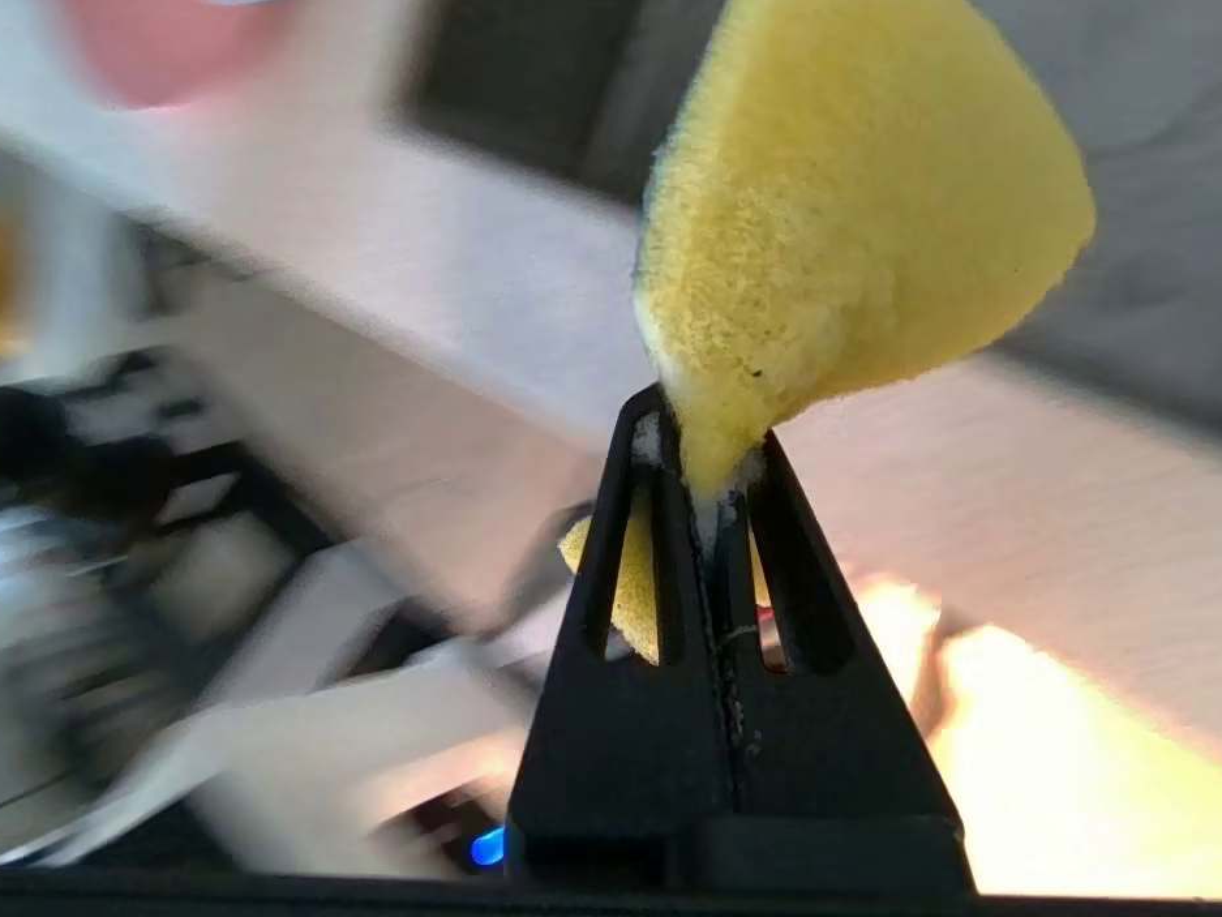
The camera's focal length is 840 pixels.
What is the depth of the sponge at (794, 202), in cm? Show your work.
True size ≈ 5.5 cm
Opposite edges: (634, 299), (1021, 66)
Size in pixels = sqrt((1021 - 634)^2 + (299 - 66)^2) = 452 px
Depth = focal length * true size / size in pixels = 840 * 5.5 / 452 = 10.2 cm
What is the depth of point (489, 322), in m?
0.436
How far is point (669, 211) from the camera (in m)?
0.101
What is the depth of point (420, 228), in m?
0.450
